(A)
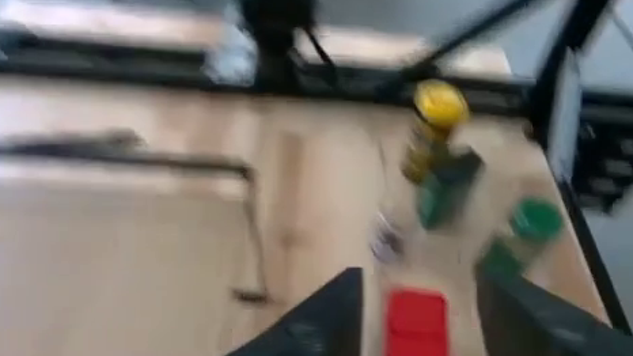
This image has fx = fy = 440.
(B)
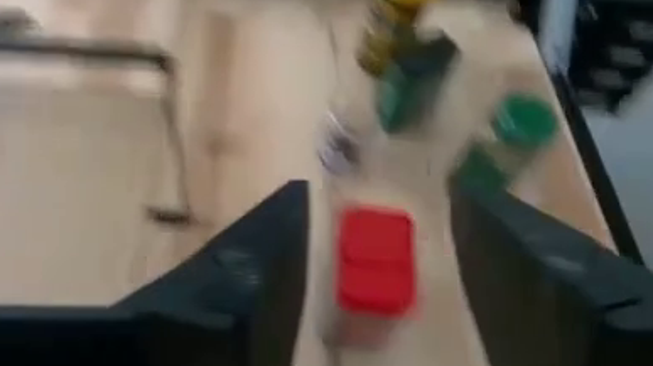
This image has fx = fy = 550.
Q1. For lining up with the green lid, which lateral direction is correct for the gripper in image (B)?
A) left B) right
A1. B

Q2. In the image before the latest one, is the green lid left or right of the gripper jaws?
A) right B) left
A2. A

